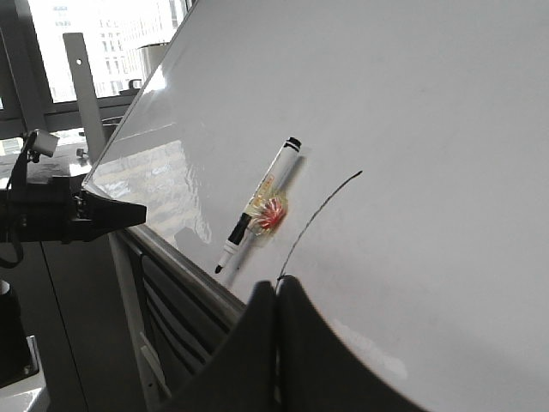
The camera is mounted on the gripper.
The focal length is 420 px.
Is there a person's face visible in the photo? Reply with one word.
No
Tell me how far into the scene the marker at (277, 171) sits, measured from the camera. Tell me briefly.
37.4cm.
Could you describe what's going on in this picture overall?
A tilted view shows a large, glossy white surface with a few small things on it and a thin dark curved line. Dark gripper fingers reach in from the bottom, and another black mechanical device points in from the left. Bright windows are visible in the upper left.
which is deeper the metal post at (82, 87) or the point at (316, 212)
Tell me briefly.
The metal post, I'd say.
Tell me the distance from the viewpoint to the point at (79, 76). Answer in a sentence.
I'd estimate 78.7cm.
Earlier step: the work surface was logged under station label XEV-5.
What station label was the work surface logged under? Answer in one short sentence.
The work surface was logged under XEV-5.
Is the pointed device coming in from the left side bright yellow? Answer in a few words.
No, it's black.
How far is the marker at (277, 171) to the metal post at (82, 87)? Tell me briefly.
~58.9cm
